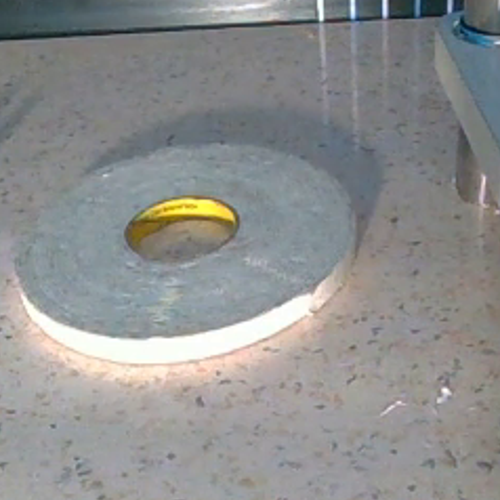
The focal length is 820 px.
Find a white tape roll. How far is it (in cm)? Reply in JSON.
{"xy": [112, 303], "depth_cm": 26.5}
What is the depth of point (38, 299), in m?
0.271
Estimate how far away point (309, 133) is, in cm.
36.6
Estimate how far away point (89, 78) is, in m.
0.431
